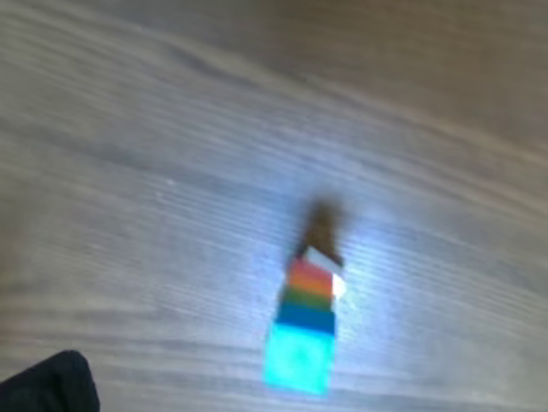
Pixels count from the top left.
Grasp planning: width of the blue cube near (298, 347)?
Options: 1.5 cm | 0.8 cm | 2.7 cm | 4.8 cm
2.7 cm

Camera-to-blue cube near (298, 347) range?
Options: 4.2 cm | 23.0 cm | 13.0 cm | 7.4 cm
23.0 cm

